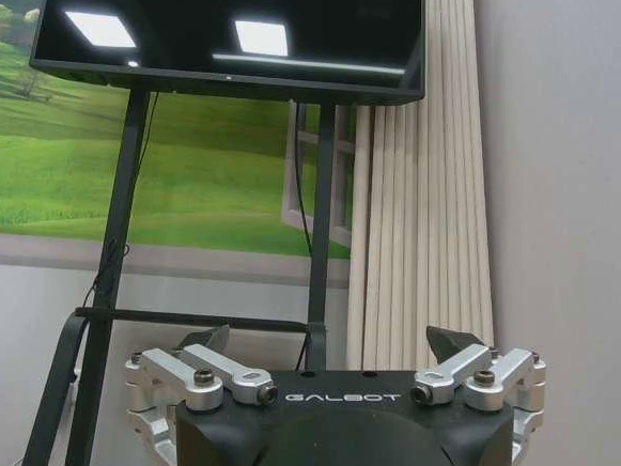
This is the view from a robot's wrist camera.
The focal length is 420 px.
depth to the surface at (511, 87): 112.1 cm
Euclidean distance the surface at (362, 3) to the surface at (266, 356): 96.0 cm
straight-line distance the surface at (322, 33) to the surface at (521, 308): 83.0 cm
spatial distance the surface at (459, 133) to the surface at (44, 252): 119.1 cm
